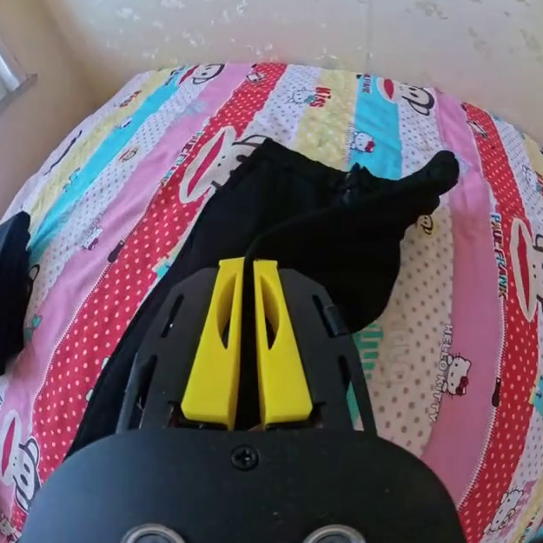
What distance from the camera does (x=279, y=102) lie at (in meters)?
0.474

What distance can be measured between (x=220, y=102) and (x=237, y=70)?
7.57 inches

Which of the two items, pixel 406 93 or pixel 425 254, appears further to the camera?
pixel 406 93

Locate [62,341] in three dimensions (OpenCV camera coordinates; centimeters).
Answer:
(-33.1, 11.5, 28.8)

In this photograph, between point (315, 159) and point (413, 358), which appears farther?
point (315, 159)

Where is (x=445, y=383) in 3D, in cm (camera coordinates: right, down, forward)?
(22.6, 14.1, 25.1)

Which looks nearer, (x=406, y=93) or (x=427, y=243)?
(x=427, y=243)

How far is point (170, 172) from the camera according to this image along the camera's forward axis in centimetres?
40.9

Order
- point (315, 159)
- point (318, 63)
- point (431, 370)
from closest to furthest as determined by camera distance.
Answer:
point (431, 370)
point (315, 159)
point (318, 63)

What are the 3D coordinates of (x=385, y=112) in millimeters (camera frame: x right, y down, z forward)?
(261, -346, 444)

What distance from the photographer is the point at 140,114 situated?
20.40 inches

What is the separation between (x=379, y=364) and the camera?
265 mm

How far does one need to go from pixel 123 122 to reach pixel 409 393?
837mm

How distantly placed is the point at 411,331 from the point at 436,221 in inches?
7.37

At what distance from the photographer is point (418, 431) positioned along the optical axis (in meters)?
0.230

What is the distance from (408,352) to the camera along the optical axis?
270 mm

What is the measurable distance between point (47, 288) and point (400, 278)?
23.31 inches

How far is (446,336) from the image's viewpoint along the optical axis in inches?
10.82

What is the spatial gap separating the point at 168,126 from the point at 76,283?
15.79 inches

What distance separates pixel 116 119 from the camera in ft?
1.726

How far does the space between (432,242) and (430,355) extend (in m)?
0.165

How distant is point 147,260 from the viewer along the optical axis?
0.339 metres

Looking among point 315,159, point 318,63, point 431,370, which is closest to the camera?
point 431,370
